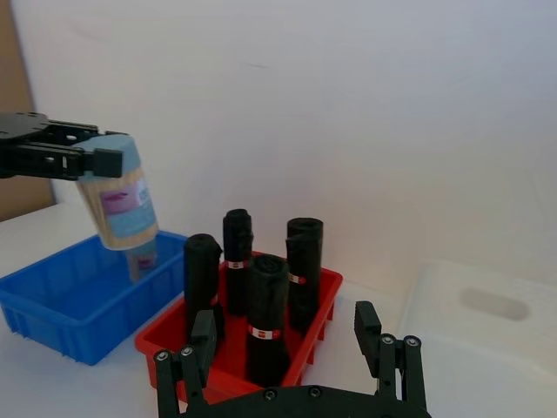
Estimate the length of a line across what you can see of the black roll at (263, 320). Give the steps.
True size ≈ 3.7 cm
Endpoints: (248, 320), (284, 320)
Apparent size = 284 - 248 = 36 px
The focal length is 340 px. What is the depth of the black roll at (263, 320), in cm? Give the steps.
Distance = focal length · true size / apparent size = 340 · 3.7 / 36 = 34.9 cm
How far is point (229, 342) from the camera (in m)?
0.464
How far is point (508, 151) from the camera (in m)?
0.438
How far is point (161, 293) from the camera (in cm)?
51.0
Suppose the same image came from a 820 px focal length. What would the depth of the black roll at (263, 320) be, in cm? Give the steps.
Distance = focal length · true size / apparent size = 820 · 3.7 / 36 = 84.3 cm
